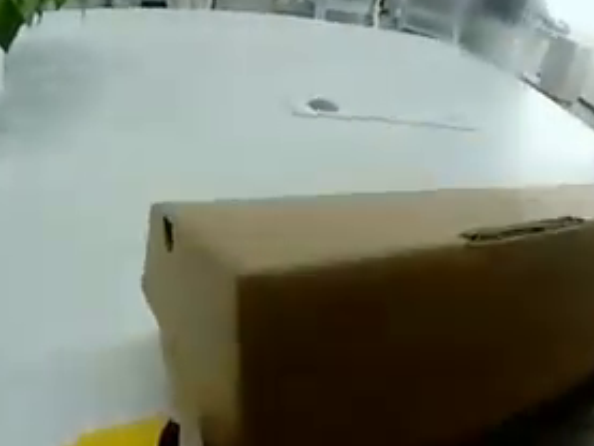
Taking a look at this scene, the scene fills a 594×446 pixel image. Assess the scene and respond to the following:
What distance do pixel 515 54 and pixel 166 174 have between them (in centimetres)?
366.7

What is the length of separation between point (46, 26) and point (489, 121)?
2.653 feet

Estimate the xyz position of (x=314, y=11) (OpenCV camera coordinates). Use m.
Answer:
(0.133, -1.272, 2.536)

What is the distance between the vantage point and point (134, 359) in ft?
0.772

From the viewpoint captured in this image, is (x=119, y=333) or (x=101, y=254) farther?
(x=101, y=254)

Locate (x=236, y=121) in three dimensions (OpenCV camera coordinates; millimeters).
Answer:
(-65, -112, 487)

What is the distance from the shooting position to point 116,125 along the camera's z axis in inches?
17.17

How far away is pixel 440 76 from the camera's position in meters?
0.806

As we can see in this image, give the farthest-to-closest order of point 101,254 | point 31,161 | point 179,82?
1. point 179,82
2. point 31,161
3. point 101,254

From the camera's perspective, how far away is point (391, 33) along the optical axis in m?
1.035

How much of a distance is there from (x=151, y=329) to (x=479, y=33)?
3370 mm

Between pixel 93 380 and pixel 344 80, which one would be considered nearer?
pixel 93 380

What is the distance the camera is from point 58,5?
1.570ft

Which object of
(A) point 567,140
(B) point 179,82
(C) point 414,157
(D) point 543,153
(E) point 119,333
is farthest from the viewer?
(A) point 567,140

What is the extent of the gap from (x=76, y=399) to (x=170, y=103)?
0.373 metres

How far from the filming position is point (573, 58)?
333.9 cm

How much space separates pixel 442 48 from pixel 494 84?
224mm

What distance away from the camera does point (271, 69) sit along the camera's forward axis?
0.645 m

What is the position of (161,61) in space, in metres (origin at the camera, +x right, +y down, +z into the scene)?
(-0.193, -0.238, 0.611)

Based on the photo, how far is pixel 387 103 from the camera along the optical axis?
2.028 ft

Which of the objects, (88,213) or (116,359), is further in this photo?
(88,213)

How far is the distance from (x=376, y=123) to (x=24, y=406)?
1.606 ft

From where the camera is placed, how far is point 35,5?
0.399 m
